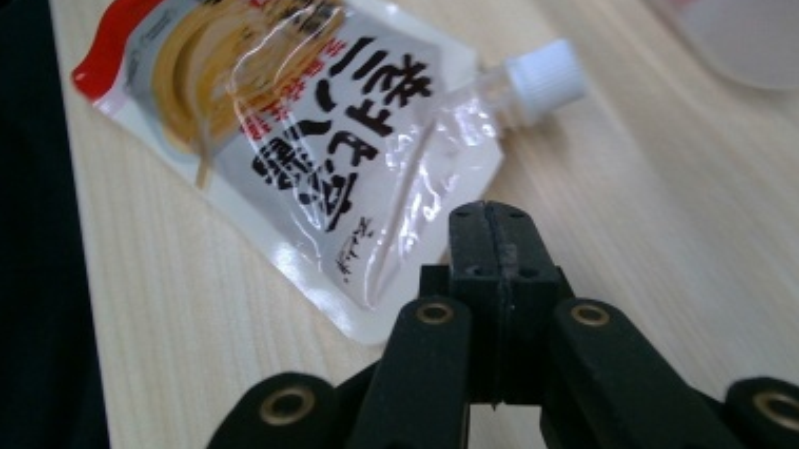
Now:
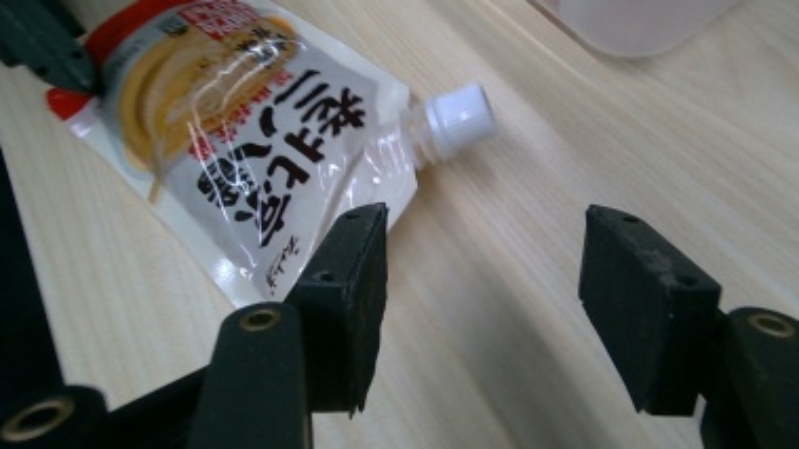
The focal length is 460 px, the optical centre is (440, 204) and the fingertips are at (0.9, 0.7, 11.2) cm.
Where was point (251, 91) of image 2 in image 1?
[301, 64]
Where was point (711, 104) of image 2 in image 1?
out of view
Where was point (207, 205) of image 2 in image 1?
[265, 188]
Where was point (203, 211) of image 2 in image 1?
[260, 195]
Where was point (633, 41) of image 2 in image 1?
[766, 70]
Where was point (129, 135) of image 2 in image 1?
[168, 115]
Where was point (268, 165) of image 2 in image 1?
[329, 142]
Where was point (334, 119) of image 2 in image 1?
[398, 88]
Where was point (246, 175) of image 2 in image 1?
[305, 154]
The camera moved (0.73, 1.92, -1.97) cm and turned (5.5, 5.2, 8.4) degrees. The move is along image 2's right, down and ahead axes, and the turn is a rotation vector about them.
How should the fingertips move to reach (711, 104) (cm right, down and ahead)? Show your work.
Same point in image 1: out of view, so can't triangulate
Depth: about 15.4 cm
Right of the camera = (x - centre x) * depth / focal length = (711 - 440) * 15.4 / 460 = 9.1 cm
Down from the camera = (y - centre y) * depth / focal length = (104 - 204) * 15.4 / 460 = -3.3 cm
Offset = (right, down, depth) - fingertips = (9.1, -3.3, 15.4) - (0.9, 0.7, 11.2) = (8.2, -4.0, 4.2) cm
If I closed now, would that point be between the fingertips? no
